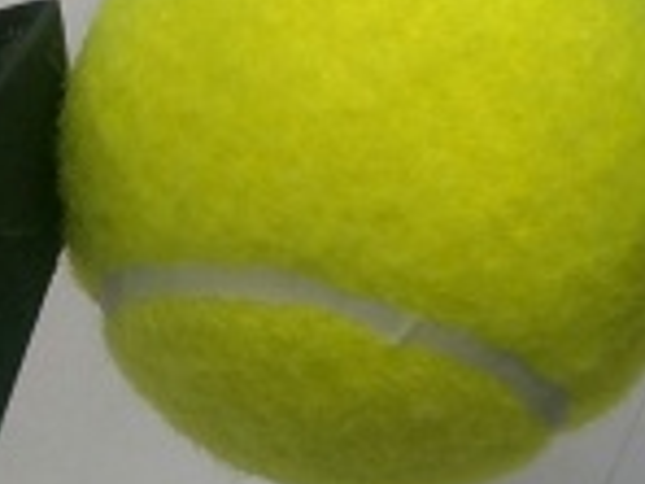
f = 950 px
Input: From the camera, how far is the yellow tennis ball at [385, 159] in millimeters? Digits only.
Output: 64
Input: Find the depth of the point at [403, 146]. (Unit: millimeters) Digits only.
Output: 64
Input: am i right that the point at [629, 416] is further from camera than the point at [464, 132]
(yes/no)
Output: yes
